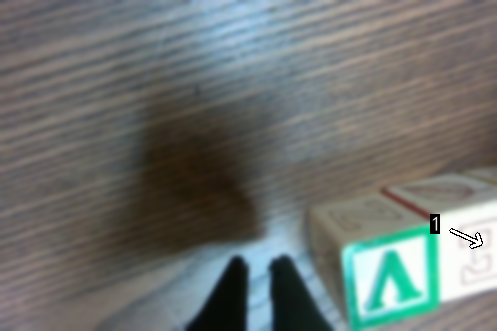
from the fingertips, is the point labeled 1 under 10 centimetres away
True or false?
True.
